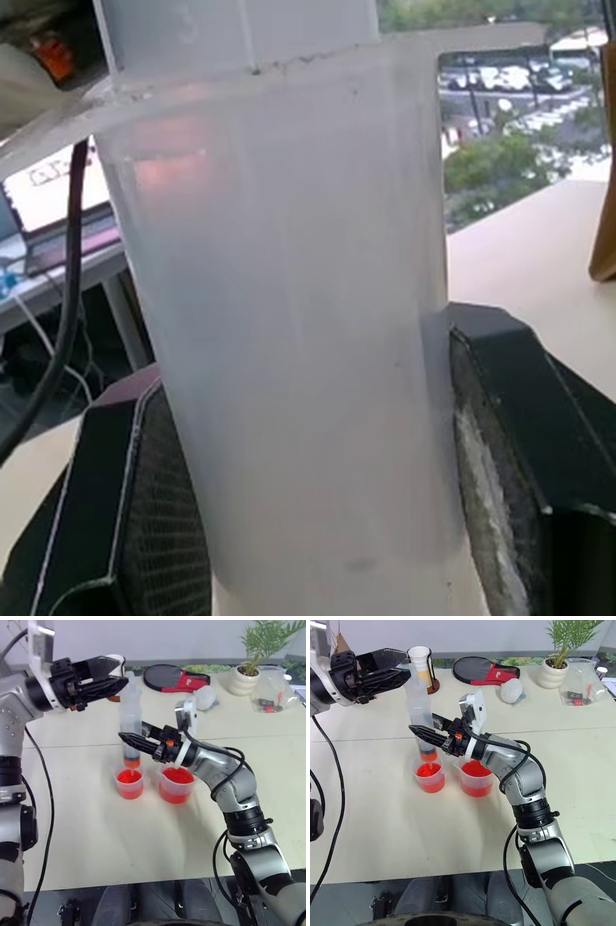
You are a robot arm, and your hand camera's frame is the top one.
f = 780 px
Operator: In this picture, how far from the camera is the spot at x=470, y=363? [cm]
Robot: Approximately 7.9 centimetres
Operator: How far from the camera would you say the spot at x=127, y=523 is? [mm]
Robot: Approximately 65 millimetres
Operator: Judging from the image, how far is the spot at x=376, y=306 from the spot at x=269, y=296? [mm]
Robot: Approximately 11 millimetres
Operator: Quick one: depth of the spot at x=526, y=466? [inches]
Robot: Approximately 2.6 inches
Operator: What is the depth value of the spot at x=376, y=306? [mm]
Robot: Approximately 78 millimetres
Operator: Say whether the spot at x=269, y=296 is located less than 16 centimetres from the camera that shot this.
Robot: Yep
